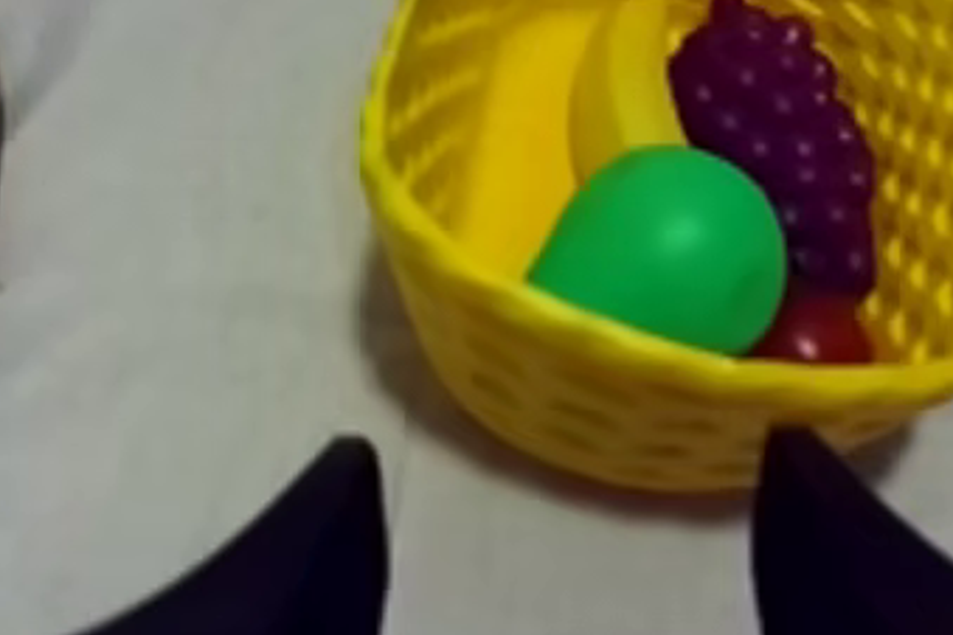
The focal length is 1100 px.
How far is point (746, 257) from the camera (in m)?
0.286
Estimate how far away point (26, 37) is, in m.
0.364
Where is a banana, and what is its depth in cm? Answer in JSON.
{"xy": [633, 80], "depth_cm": 36.8}
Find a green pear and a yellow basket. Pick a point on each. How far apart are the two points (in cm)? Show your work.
Green pear: pixel (662, 248), depth ~ 28.1 cm
Yellow basket: pixel (569, 366), depth ~ 23.9 cm
Difference across the image ~ 3.3 cm
Depth difference = 28.1 - 23.9 = 4.2 cm
Total distance = sqrt(difference across the image**2 + depth difference**2) = sqrt(3.3**2 + 4.2**2) = 5.3 cm
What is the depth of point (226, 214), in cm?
34.2
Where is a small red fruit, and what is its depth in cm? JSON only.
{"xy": [822, 335], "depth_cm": 31.9}
